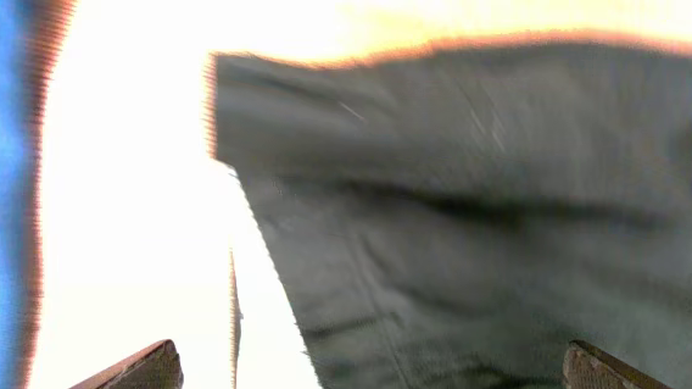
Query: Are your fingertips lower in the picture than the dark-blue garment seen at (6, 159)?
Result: yes
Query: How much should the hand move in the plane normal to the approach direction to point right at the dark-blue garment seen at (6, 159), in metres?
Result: 0.155 metres left and 0.022 metres up
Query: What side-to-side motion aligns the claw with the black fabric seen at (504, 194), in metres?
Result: 0.075 metres right
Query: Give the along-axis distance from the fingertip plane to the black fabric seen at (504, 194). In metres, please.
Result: 0.140 metres
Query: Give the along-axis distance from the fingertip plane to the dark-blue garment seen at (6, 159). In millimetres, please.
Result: 89 millimetres
